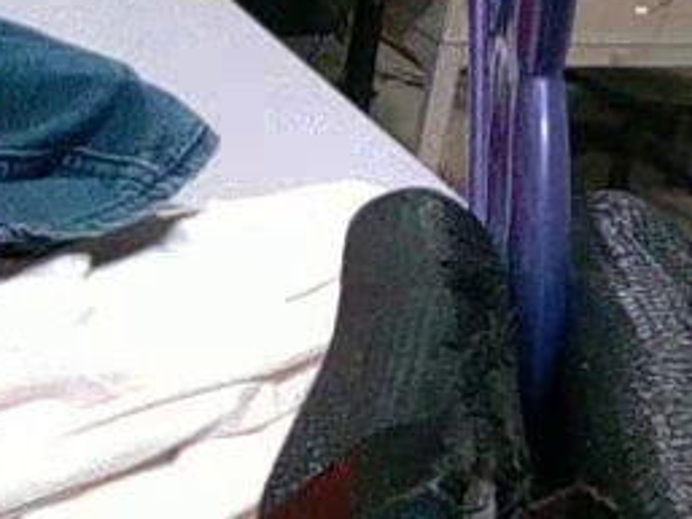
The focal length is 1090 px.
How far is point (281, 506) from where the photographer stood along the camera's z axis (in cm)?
6.5

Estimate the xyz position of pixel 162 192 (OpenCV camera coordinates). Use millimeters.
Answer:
(-63, -24, 381)

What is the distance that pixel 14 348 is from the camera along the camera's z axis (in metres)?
0.31

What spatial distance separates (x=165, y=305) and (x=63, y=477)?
0.07m

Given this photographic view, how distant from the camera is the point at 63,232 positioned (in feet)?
1.14

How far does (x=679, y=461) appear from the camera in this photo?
6.2 centimetres

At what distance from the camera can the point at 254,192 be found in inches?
19.77

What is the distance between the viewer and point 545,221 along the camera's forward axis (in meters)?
0.08

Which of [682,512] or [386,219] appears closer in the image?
[682,512]

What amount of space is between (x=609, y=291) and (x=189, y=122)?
0.35m

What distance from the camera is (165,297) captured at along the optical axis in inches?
13.74

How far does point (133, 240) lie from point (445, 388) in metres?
0.33

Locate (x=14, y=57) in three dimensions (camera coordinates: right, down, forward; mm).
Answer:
(-133, -82, 444)

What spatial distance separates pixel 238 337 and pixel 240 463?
1.56 inches

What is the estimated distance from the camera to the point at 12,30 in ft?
1.56

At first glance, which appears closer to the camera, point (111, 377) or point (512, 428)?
point (512, 428)

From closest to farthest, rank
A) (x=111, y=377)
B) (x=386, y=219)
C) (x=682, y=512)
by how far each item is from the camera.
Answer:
(x=682, y=512)
(x=386, y=219)
(x=111, y=377)

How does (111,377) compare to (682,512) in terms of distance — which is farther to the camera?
(111,377)

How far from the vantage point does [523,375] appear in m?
0.08

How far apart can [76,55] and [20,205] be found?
92 millimetres

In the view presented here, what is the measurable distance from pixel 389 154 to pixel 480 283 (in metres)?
0.50

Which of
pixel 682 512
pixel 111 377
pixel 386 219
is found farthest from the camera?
pixel 111 377

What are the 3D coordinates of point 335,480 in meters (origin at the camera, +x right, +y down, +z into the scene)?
(-0.001, 0.012, 0.063)
